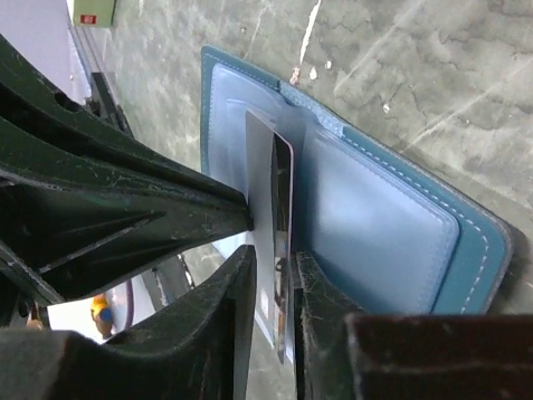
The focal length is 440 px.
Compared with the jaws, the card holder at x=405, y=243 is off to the right.
